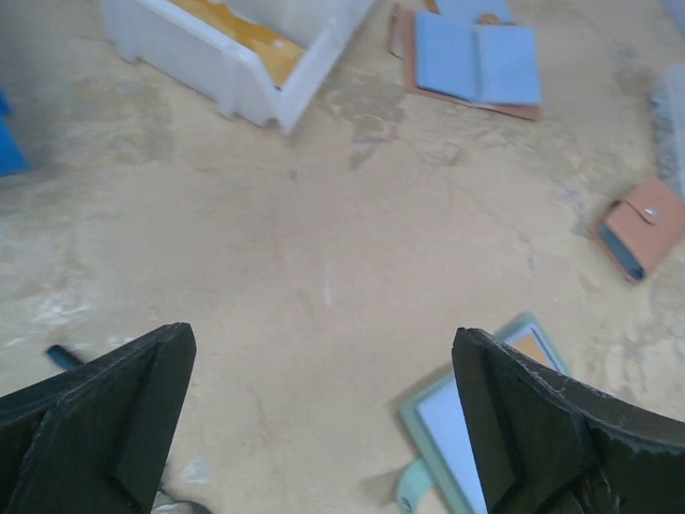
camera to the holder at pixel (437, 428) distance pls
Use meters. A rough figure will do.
~0.34 meters
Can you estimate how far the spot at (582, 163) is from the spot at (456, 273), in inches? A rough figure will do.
~9 inches
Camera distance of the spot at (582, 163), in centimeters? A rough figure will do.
~50 centimeters
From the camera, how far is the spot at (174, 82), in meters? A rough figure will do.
~0.39 meters
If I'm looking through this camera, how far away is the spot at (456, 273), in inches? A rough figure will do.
~16 inches
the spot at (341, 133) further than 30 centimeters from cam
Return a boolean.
true
